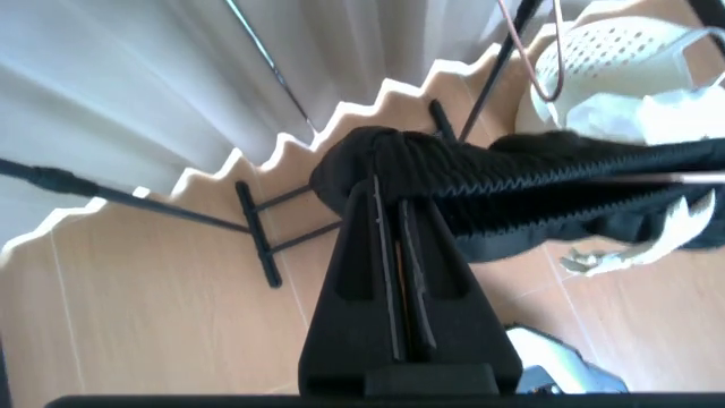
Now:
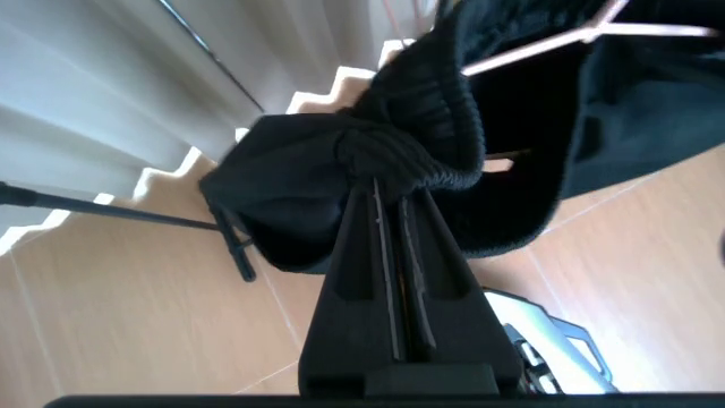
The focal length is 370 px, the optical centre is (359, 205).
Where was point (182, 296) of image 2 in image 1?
[207, 294]
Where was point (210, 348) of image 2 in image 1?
[228, 350]
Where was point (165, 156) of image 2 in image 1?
[208, 158]
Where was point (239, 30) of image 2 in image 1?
[299, 41]
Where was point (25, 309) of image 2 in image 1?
[57, 289]
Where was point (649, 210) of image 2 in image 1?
[699, 261]
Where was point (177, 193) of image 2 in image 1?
[213, 193]
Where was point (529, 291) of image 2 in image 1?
[564, 333]
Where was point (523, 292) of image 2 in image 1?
[558, 334]
